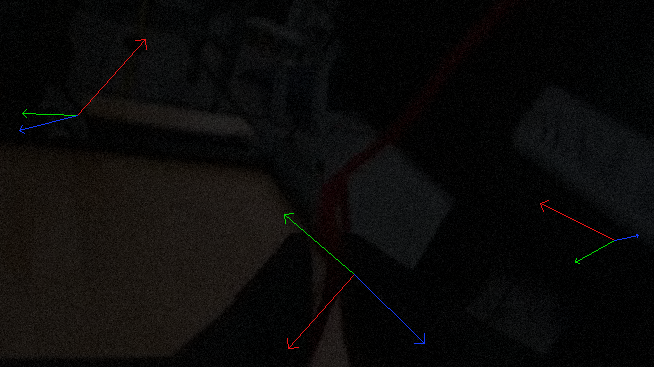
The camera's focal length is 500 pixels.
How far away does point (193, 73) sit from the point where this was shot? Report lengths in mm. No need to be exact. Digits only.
3127

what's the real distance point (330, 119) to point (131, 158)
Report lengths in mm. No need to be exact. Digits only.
1525

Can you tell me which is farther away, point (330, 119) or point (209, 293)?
point (330, 119)

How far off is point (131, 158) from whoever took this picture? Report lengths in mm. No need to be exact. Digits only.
671

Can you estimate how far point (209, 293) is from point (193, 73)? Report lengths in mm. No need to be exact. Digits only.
2840

